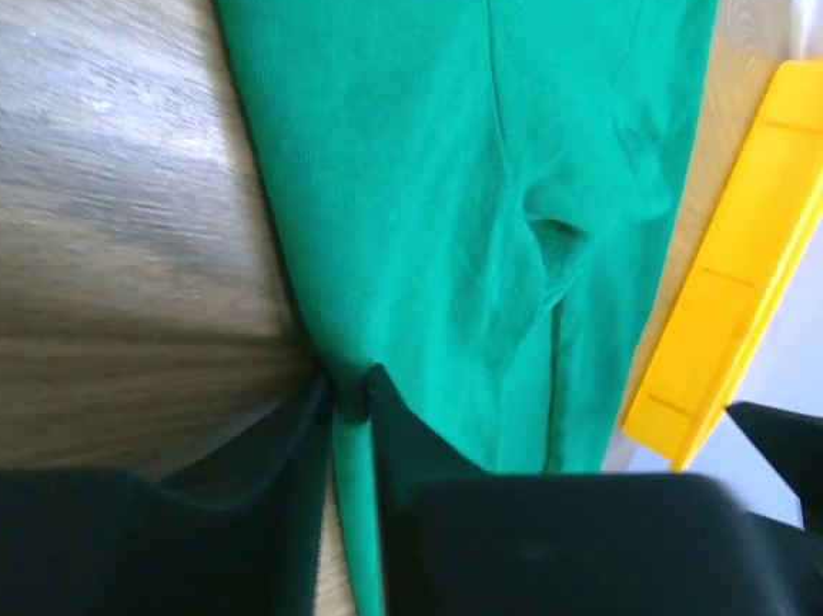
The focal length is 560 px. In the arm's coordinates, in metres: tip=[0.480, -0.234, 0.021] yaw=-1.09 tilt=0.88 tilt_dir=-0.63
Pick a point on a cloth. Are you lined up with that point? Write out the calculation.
Cloth: at (472, 124)
Spot straight below the gripper: (348, 368)
Error right in the picture ~ 0.051 m
Error up in the picture ~ 0.055 m
Picture right, in the arm's axes = (cos(yaw), sin(yaw)) = (cos(-1.09), sin(-1.09)) = (0.462, -0.887)
Picture up, in the arm's axes = (-sin(yaw), cos(yaw)) = (0.887, 0.462)
Move = error right * picture right + error up * picture up = 0.051 * (0.462, -0.887) + 0.055 * (0.887, 0.462) = (0.072, -0.020) m
Target = tip + move = (0.480, -0.234) + (0.072, -0.020) = (0.552, -0.254) m
Length of the move = sqrt(0.072**2 + (-0.020)**2) = 0.075 m
Lined up (within 0.02 m)? 0.075 >= 0.02, so no
